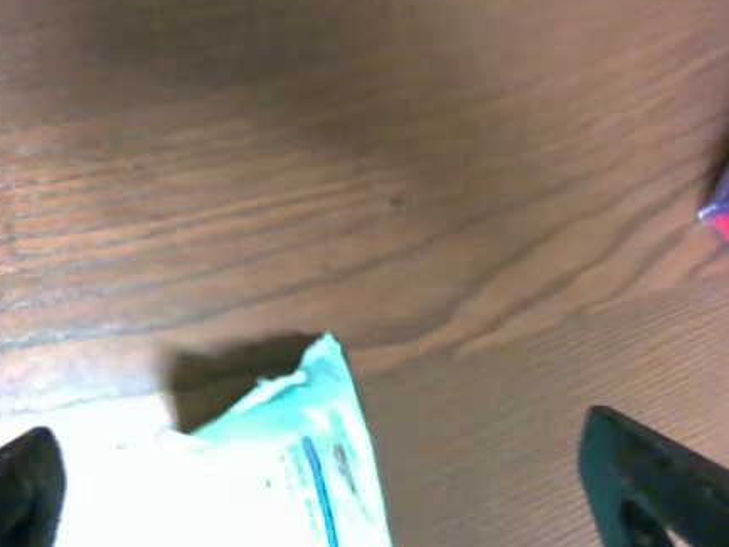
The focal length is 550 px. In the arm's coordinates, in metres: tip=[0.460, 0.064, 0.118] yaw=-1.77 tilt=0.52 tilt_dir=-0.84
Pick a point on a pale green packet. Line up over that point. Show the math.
Pale green packet: pixel (290, 435)
Where the gripper would land: (204, 347)
Gap right in the picture ≈ 0.035 m
Gap up in the picture ≈ -0.037 m
Picture right, in the arm's axes = (cos(yaw), sin(yaw)) = (cos(-1.77), sin(-1.77)) = (-0.198, -0.980)
Picture up, in the arm's axes = (-sin(yaw), cos(yaw)) = (0.980, -0.198)
Move = gap right · picture right + gap up · picture up = 0.035 · (-0.198, -0.980) + (-0.037) · (0.980, -0.198) = (-0.043, -0.027) m
Goal = tip + move = (0.460, 0.064) + (-0.043, -0.027) = (0.417, 0.037) m
Distance to move = √((-0.043)² + (-0.027)²) = 0.051 m
Already lined up (within 0.02 m)? 0.051 ≥ 0.02, so no
